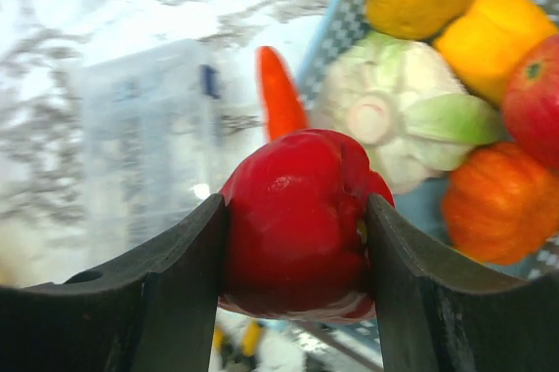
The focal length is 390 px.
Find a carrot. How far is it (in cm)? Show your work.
Pixel: (278, 93)
Edges: (260, 95), (295, 88)
Size in the image = √((295 - 260)² + (95 - 88)²) = 36 px
True size ≈ 2.2 cm
Depth = focal length × true size / size in the image = 390 × 2.2 / 36 = 23.8 cm
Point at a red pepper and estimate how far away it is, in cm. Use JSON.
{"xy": [298, 210], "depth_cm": 12.0}
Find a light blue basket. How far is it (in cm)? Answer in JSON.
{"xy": [342, 23], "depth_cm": 28.4}
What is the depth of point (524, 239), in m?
0.24
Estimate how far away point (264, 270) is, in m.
0.12
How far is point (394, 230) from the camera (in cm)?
10.2
